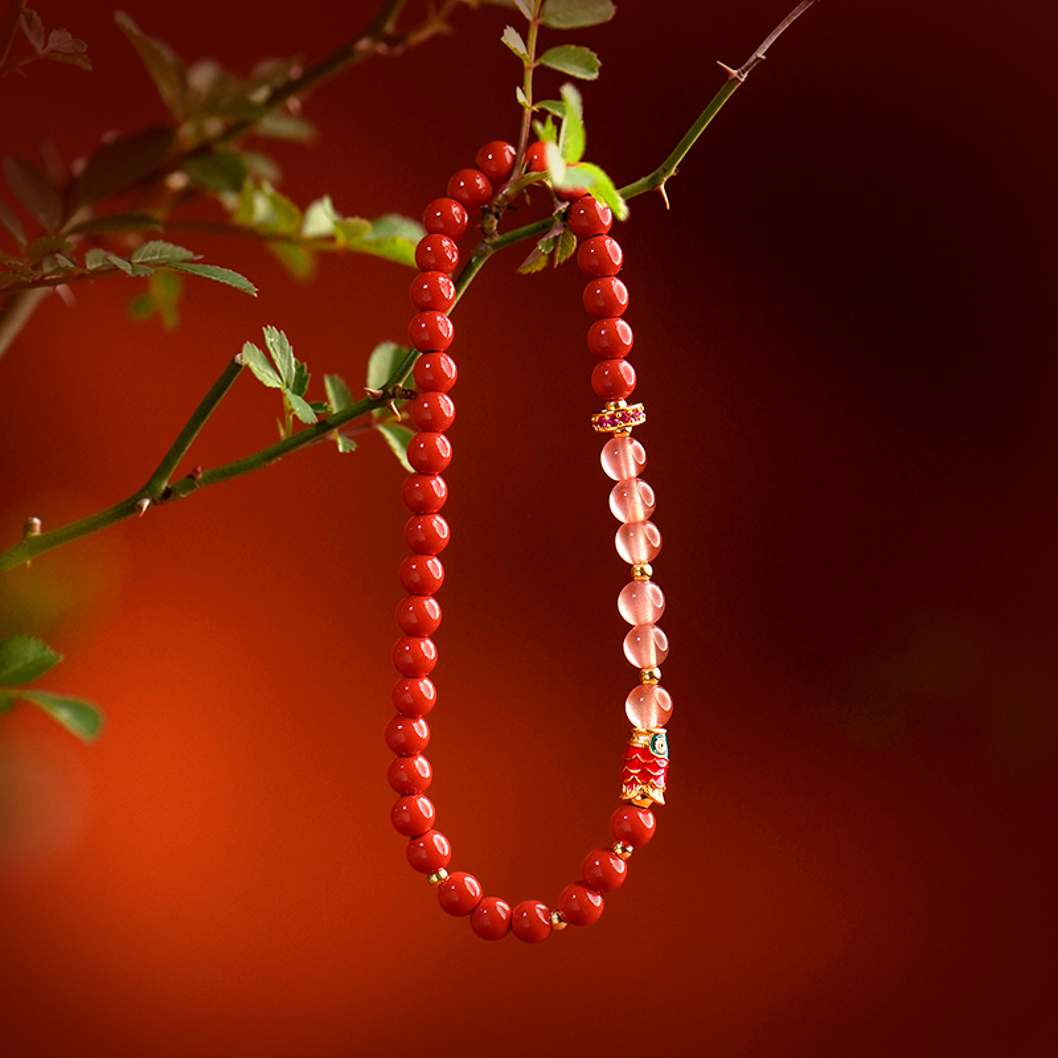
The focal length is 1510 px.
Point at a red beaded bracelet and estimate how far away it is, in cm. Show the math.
Position in the image: (433, 571)
Edge pixels: (512, 148), (532, 942)
Size in pixels = √((532 - 512)² + (942 - 148)²) = 794 px
Actual size ≈ 13.9 cm
Distance from the camera = focal length × actual size / size in pixels = 1510 × 13.9 / 794 = 26.4 cm
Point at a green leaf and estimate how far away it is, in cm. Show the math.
Position in the image: (158, 64)
Edge pixels: (121, 11), (183, 110)
Size in pixels = √((183 - 121)² + (110 - 11)²) = 117 px
Actual size ≈ 1.8 cm
Distance from the camera = focal length × actual size / size in pixels = 1510 × 1.8 / 117 = 23.2 cm
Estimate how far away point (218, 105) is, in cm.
22.7
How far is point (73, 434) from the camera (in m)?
0.345
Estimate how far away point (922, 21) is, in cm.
35.1
